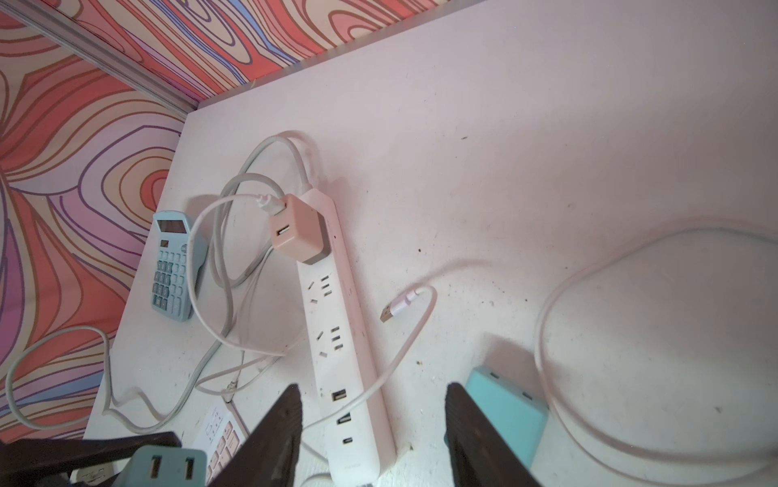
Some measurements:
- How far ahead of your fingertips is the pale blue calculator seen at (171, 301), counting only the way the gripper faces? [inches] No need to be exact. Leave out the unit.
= 10
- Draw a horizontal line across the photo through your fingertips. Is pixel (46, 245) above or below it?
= above
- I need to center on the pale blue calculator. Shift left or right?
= left
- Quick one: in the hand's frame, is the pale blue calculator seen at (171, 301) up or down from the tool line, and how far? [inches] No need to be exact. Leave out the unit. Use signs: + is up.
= -6
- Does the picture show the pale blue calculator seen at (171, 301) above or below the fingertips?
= above
